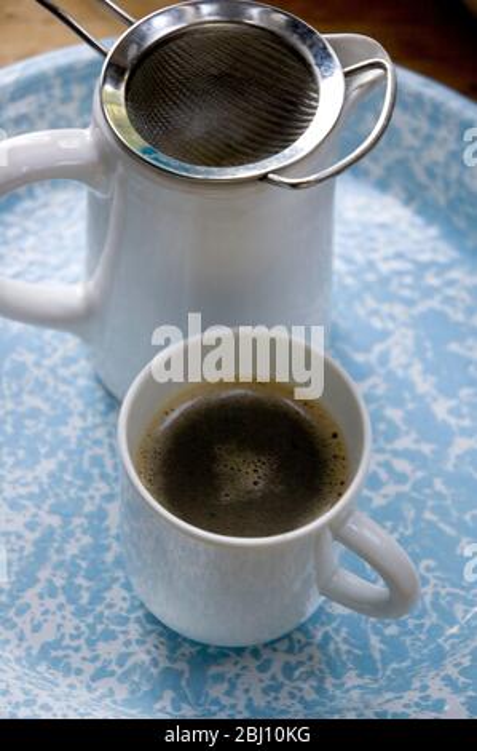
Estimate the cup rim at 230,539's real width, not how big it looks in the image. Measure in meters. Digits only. 0.069
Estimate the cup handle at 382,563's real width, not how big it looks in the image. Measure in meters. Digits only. 0.027
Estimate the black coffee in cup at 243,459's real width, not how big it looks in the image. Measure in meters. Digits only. 0.064
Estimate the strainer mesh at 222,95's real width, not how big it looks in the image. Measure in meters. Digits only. 0.059
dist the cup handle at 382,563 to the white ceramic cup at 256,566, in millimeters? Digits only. 37
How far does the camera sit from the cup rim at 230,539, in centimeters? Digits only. 54.3
